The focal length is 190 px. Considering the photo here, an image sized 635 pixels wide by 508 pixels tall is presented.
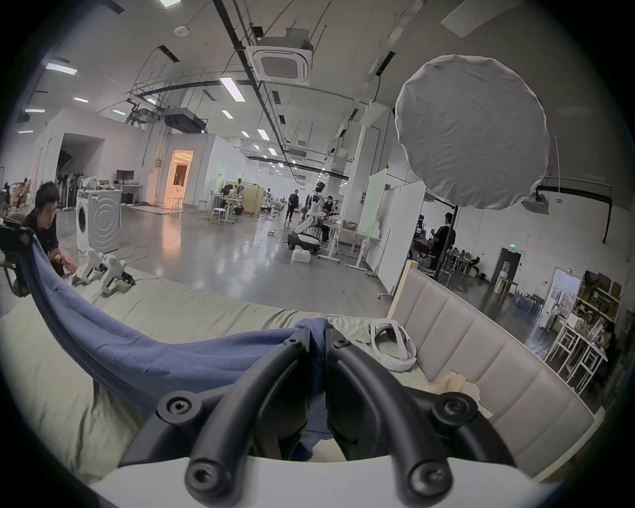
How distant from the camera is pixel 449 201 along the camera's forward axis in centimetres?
85.9

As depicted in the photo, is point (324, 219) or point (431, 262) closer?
point (431, 262)

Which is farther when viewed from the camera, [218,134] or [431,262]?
[218,134]

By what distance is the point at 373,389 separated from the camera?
0.054 metres

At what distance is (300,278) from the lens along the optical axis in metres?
2.717

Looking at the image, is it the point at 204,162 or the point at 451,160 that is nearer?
the point at 451,160

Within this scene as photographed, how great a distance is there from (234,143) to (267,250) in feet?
18.821

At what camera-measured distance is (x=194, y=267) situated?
2210mm

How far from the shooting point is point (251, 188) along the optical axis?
6274 mm

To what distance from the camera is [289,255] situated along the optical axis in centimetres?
365.6

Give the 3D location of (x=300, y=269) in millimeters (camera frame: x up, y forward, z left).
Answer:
(-238, 3090, 283)

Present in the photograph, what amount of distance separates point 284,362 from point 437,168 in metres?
1.073

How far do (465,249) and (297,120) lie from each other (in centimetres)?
862.6

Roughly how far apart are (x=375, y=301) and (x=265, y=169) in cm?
620.9

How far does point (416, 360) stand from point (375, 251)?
10.701 feet

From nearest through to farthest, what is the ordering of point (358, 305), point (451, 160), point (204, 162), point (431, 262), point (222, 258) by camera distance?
point (451, 160) → point (358, 305) → point (222, 258) → point (431, 262) → point (204, 162)

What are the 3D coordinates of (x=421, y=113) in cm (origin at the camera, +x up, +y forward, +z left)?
(66.1, 62.9, -48.4)

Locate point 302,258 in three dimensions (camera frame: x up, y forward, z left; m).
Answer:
(-0.075, 3.406, 0.281)

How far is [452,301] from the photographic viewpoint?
600mm

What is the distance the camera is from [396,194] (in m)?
3.223

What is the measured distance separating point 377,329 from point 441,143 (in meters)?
0.951

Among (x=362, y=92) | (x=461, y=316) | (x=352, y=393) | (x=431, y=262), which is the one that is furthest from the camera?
(x=362, y=92)

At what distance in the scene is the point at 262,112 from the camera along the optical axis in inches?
202.39
